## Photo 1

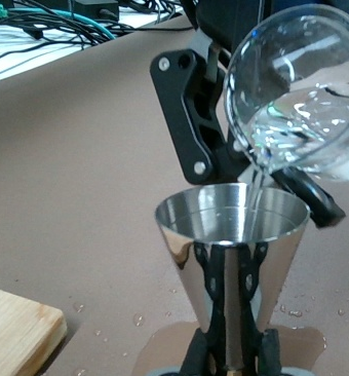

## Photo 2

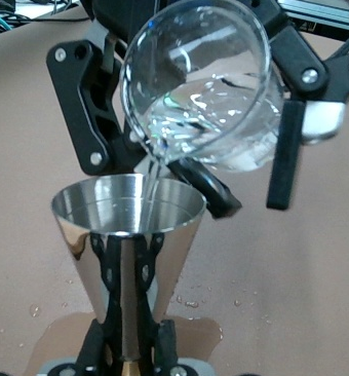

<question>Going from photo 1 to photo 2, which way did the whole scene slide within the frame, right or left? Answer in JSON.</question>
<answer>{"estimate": "left"}</answer>
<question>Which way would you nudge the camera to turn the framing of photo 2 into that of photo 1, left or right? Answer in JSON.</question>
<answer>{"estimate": "left"}</answer>
